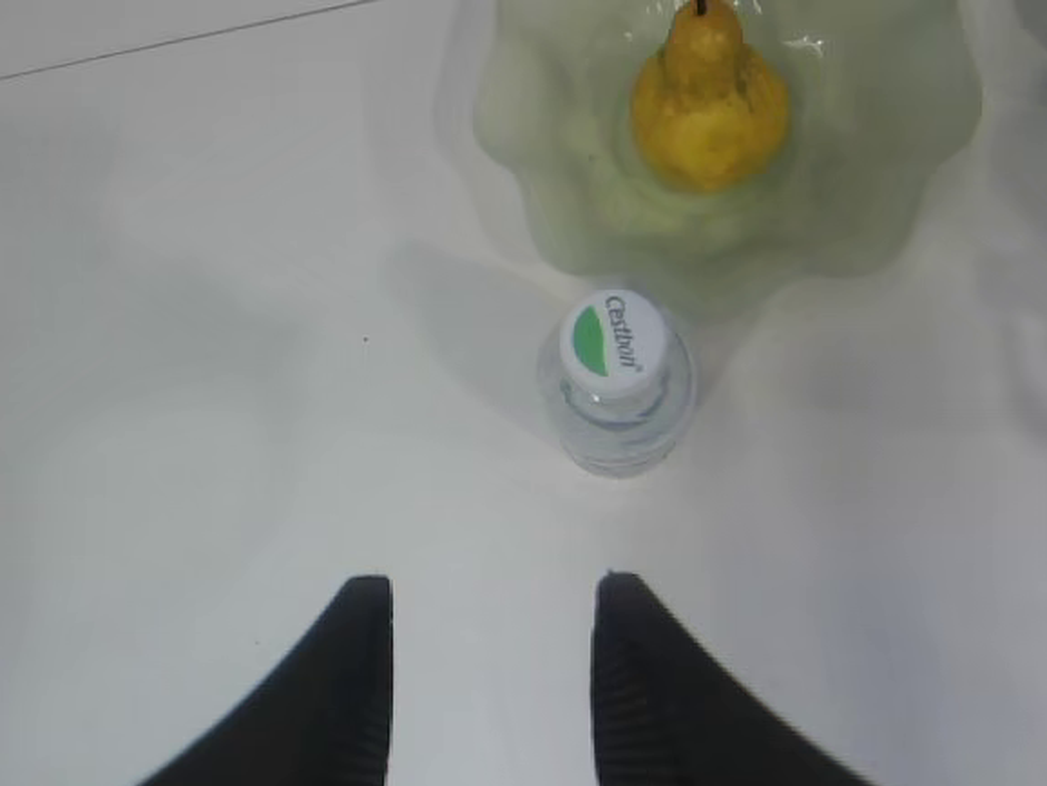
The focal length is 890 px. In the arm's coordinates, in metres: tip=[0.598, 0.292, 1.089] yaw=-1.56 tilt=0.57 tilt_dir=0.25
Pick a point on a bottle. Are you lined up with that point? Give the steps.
Bottle: pixel (614, 366)
Spot straight below the gripper: (578, 591)
Gap right in the picture ≈ 0.019 m
Gap up in the picture ≈ 0.069 m
Picture right, in the arm's axes = (cos(yaw), sin(yaw)) = (cos(-1.56), sin(-1.56)) = (0.011, -1.000)
Picture up, in the arm's axes = (-sin(yaw), cos(yaw)) = (1.000, 0.011)
Move = gap right × picture right + gap up × picture up = 0.019 × (0.011, -1.000) + 0.069 × (1.000, 0.011) = (0.069, -0.018) m
Goal = tip + move = (0.598, 0.292) + (0.069, -0.018) = (0.667, 0.274) m
Distance to move = √(0.069² + (-0.018)²) = 0.071 m
Lined up (within 0.02 m)? 0.071 ≥ 0.02, so no
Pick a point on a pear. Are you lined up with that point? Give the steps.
Pear: pixel (712, 104)
Spot straight below the gripper: (578, 591)
Gap right in the picture ≈ 0.063 m
Gap up in the picture ≈ 0.209 m
Picture right, in the arm's axes = (cos(yaw), sin(yaw)) = (cos(-1.56), sin(-1.56)) = (0.011, -1.000)
Picture up, in the arm's axes = (-sin(yaw), cos(yaw)) = (1.000, 0.011)
Move = gap right × picture right + gap up × picture up = 0.063 × (0.011, -1.000) + 0.209 × (1.000, 0.011) = (0.210, -0.061) m
Goal = tip + move = (0.598, 0.292) + (0.210, -0.061) = (0.808, 0.231) m
Distance to move = √(0.210² + (-0.061)²) = 0.219 m
Lined up (within 0.02 m)? 0.219 ≥ 0.02, so no
